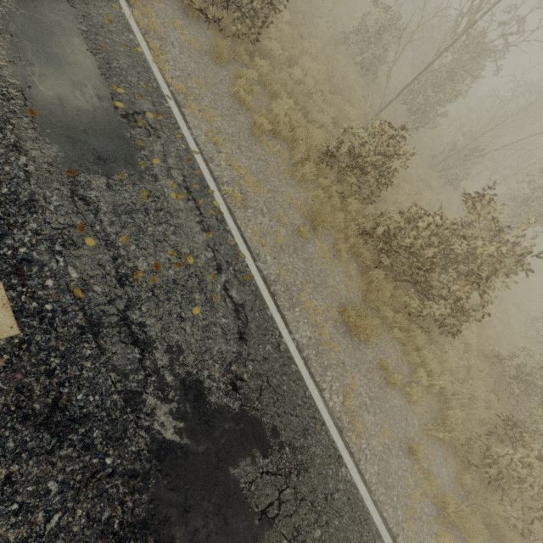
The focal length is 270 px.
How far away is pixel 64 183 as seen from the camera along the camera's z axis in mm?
4039

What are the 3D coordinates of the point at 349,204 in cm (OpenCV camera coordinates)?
(246, -214, 862)

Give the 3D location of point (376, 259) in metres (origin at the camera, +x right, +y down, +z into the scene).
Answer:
(3.15, -0.37, 8.16)

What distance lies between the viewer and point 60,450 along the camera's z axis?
9.80ft

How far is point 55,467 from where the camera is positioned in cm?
292

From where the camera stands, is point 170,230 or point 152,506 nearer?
point 152,506

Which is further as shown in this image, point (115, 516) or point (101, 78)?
point (101, 78)

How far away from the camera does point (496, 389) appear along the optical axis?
30.3ft

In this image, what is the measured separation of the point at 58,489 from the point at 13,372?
1337 mm

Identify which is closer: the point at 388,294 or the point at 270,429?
the point at 270,429

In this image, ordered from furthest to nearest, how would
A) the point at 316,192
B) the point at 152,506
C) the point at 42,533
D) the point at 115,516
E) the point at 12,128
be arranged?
the point at 316,192 → the point at 12,128 → the point at 152,506 → the point at 115,516 → the point at 42,533

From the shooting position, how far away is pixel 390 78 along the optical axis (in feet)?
31.6

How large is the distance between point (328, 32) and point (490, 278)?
1430 centimetres

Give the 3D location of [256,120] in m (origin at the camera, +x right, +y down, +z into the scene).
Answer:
(-0.38, -3.88, 7.00)

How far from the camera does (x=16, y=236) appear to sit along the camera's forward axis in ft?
11.4

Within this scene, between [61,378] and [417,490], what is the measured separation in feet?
23.5

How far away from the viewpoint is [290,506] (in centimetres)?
412

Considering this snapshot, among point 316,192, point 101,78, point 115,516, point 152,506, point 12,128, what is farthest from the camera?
point 316,192

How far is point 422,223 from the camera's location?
7043 mm

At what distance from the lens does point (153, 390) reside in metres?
3.69

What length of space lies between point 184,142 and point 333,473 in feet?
23.0

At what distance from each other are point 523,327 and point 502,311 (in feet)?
5.80
